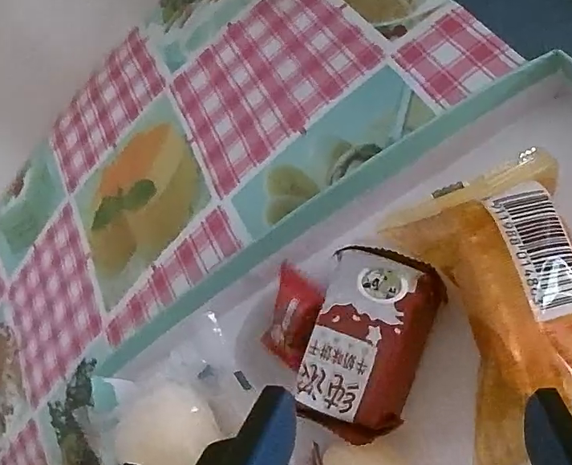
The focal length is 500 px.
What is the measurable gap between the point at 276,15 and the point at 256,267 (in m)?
0.18

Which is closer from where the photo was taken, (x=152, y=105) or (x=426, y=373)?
(x=426, y=373)

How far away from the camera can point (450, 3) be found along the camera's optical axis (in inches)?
9.33

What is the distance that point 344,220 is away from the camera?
0.712 ft

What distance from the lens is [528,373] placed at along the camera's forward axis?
0.402 ft

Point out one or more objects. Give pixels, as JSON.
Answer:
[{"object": "orange clear-wrapped pastry", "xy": [525, 311]}]

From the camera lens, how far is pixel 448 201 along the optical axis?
0.17 meters

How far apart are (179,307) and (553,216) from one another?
0.17 m

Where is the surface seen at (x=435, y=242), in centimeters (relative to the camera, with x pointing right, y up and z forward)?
(5.1, -0.3, 16.5)

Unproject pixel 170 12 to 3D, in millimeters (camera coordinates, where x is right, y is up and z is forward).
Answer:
(-101, 174, 364)

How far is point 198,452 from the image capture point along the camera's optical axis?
0.20 meters

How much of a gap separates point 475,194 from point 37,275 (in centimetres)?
35.8

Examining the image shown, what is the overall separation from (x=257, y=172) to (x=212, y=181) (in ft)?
0.11

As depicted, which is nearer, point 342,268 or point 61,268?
point 342,268

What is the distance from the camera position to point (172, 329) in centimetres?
24.7

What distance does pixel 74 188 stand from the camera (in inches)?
14.69

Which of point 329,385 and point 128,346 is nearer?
point 329,385

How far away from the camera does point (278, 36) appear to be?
0.981 ft
